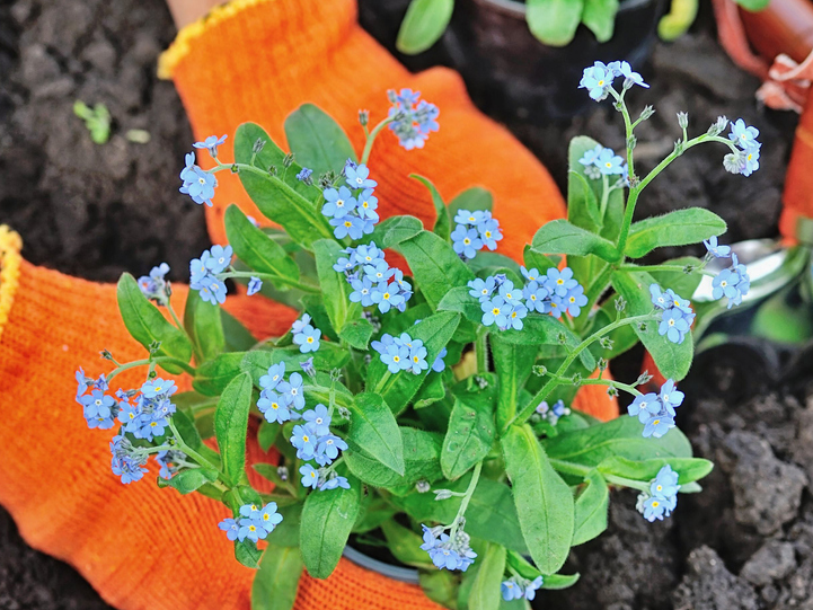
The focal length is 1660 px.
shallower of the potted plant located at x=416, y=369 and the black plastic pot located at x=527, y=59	The potted plant
